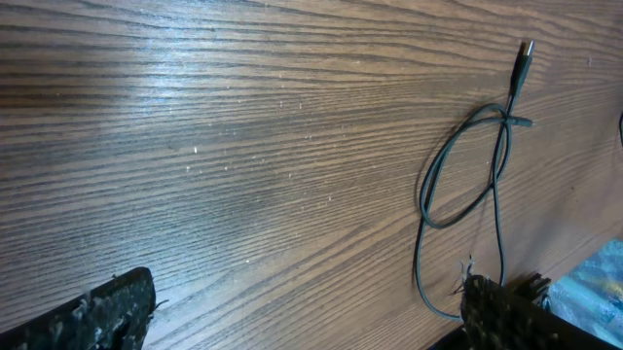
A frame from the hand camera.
**Question:** Please report the distance between the lens and the point at <129, 332>.
[A] 8.3 centimetres
[B] 14.0 centimetres
**Answer:** A

**Question:** How far is the point at <270, 240> located from the point at <135, 232>?
[A] 3.0 centimetres
[B] 4.9 centimetres
[C] 12.6 centimetres
[D] 7.9 centimetres
**Answer:** D

**Question:** How distant is the point at <535, 95> from the point at <607, 145>?
[A] 20.4 centimetres
[B] 28.8 centimetres
**Answer:** B

**Question:** From where the camera sits, does the point at <497, 334> lie nearer than the point at <270, 240>?
[A] No
[B] Yes
**Answer:** B

**Question:** Which is further off, the point at <135, 232> or the point at <535, 95>?
[A] the point at <535, 95>
[B] the point at <135, 232>
**Answer:** A

**Question:** Depth reading at the point at <173, 110>?
[A] 62.9 centimetres
[B] 15.2 centimetres
[C] 127.9 centimetres
[D] 31.0 centimetres
**Answer:** B

**Question:** quick q: the point at <607, 145> under 32 centimetres from the cam?
[A] Yes
[B] No
**Answer:** B

